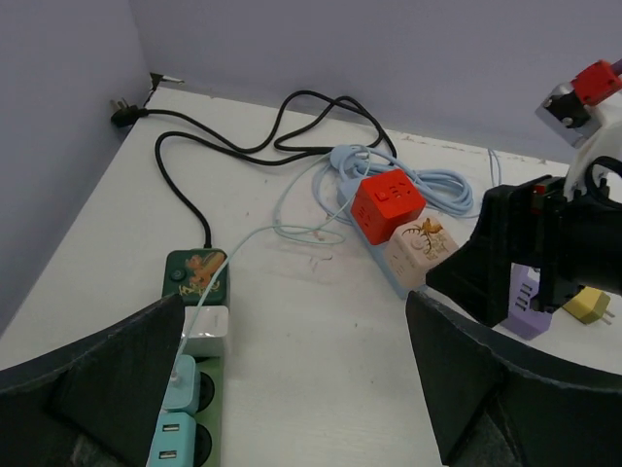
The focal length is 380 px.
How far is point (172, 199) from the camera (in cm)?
49.5
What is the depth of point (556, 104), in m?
0.235
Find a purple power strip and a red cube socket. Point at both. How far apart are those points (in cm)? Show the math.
Purple power strip: pixel (528, 323), depth ≈ 42.4 cm
Red cube socket: pixel (387, 199), depth ≈ 42.2 cm
Offset across the image ≈ 21.2 cm
Depth offset = 42.4 − 42.2 = 0.2 cm
Total distance = √(offset across the image² + depth offset²) = √(21.2² + 0.2²) = 21.2 cm
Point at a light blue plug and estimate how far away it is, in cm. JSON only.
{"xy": [185, 384], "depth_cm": 30.5}
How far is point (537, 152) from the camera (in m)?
0.652
